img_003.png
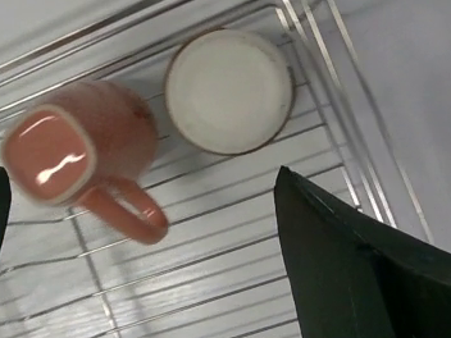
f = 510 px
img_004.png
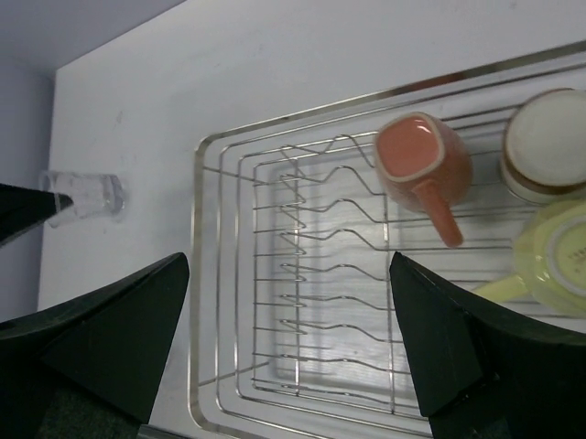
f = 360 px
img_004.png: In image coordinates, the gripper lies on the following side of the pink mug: left.
